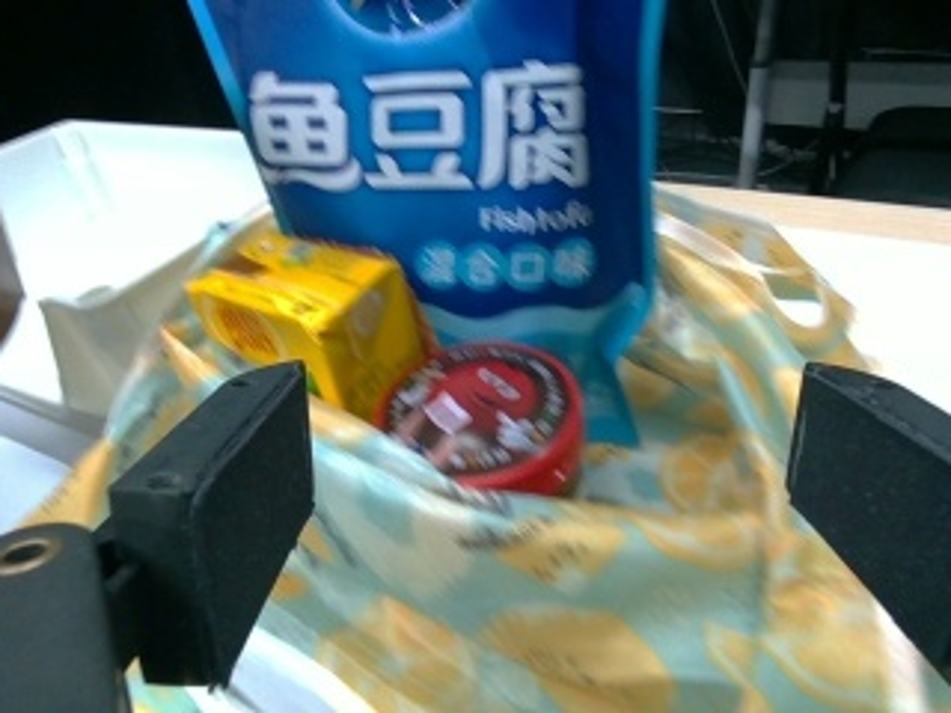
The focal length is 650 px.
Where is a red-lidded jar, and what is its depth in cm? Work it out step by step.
Pixel: (482, 408)
Edges: (386, 402), (581, 425)
Apparent size = √((581 − 386)² + (425 − 402)²) = 196 px
Actual size ≈ 6.3 cm
Depth = focal length × actual size ÷ apparent size = 650 × 6.3 ÷ 196 = 20.9 cm
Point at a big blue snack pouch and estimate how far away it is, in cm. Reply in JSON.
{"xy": [447, 120], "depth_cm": 20.4}
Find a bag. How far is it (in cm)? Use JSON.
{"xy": [652, 595], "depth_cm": 15.6}
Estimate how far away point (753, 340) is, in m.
0.195
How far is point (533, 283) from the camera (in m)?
0.217
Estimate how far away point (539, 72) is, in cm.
18.9
